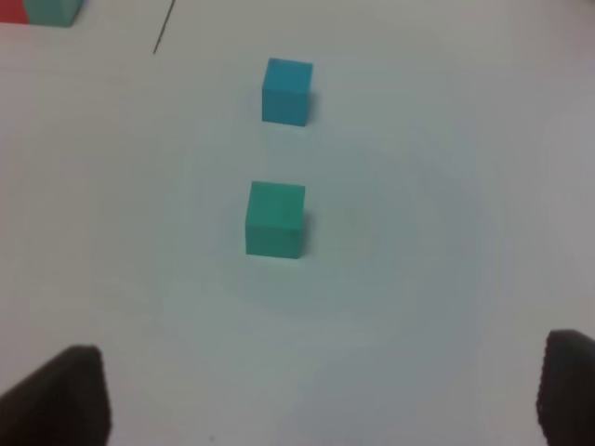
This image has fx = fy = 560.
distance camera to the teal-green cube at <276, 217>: 0.398 m
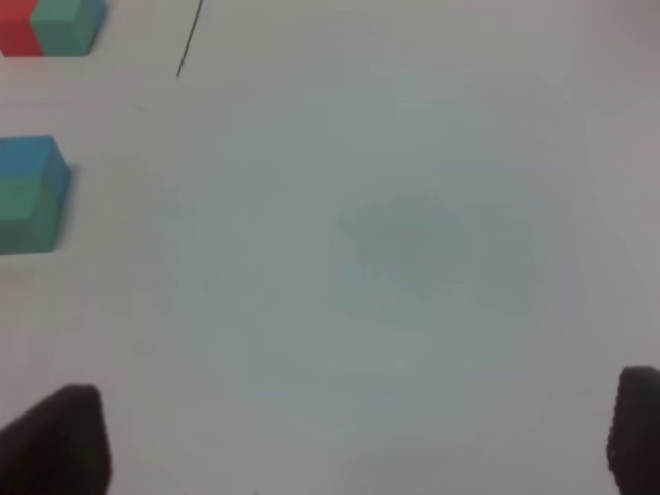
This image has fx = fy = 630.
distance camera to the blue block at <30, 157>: 0.445 m
